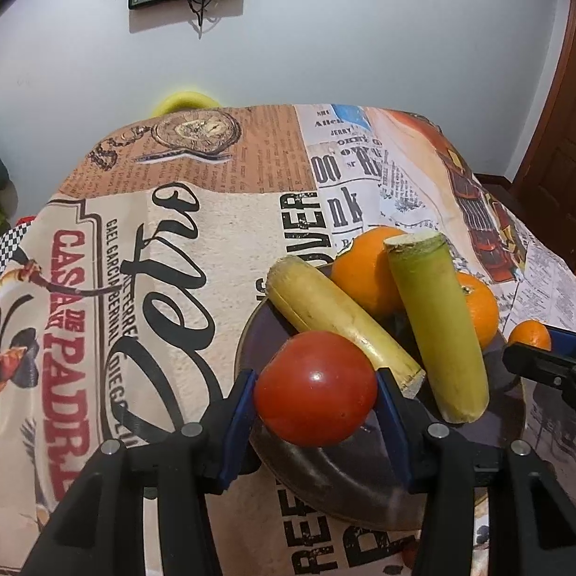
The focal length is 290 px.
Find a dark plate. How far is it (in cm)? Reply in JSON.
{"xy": [346, 480], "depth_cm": 12.8}
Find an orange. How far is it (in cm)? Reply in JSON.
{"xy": [479, 298], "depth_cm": 17.2}
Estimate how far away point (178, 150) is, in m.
0.29
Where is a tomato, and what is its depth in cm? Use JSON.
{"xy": [315, 391], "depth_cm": 9.4}
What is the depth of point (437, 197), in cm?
31.0
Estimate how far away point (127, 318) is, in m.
0.17
